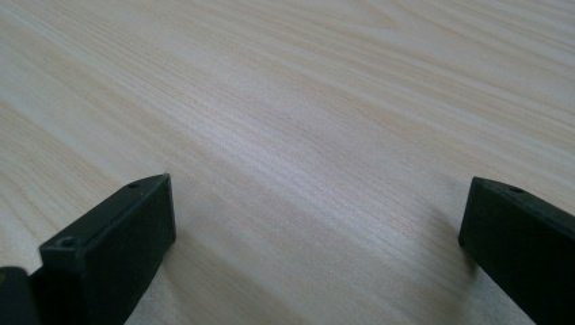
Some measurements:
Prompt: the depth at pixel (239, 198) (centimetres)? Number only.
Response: 10.5

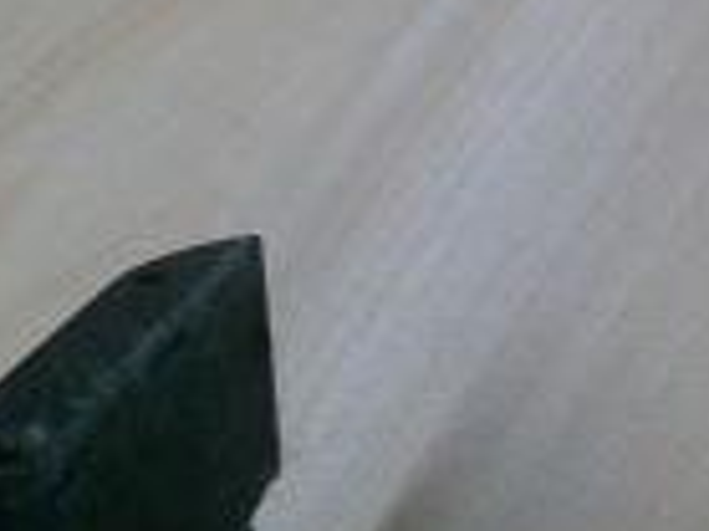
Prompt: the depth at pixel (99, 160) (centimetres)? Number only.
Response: 15.1

